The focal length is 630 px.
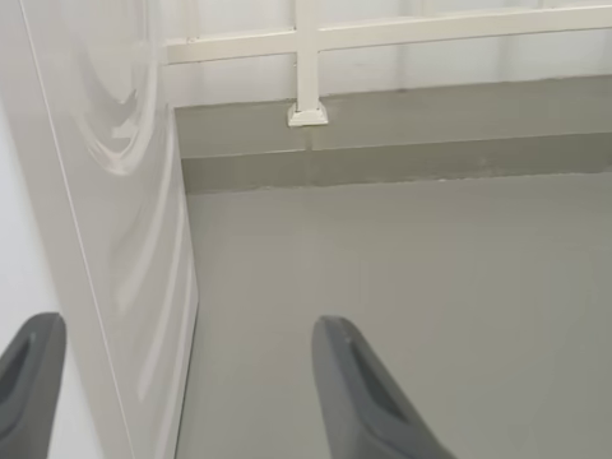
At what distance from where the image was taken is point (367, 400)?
0.303 feet

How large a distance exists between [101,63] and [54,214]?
15.7cm

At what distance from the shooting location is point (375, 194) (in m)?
1.161

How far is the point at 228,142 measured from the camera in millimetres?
1202

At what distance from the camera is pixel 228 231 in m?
1.066

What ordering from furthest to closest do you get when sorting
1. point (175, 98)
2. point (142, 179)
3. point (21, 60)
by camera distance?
point (175, 98) → point (142, 179) → point (21, 60)

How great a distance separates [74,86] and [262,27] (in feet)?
2.964

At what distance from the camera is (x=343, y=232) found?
105.5 centimetres

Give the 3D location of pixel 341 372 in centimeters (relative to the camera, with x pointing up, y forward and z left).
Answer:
(-2.2, 9.8, -0.5)

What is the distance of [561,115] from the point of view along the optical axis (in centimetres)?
124.9

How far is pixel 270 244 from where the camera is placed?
1024 millimetres

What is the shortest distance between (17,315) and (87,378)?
0.065 metres

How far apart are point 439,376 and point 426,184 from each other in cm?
48.8

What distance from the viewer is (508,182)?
1175 millimetres

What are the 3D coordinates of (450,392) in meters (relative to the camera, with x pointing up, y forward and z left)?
(-0.185, 0.750, -0.160)

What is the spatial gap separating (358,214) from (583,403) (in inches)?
18.50

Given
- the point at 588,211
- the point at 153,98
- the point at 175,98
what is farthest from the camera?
the point at 175,98

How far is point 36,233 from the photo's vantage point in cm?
30.8

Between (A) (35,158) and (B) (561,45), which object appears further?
(B) (561,45)

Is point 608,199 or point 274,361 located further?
point 608,199

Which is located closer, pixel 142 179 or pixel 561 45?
pixel 142 179

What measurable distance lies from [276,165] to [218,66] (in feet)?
0.846

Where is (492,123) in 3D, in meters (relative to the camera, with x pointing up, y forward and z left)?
(0.187, 1.236, -0.322)
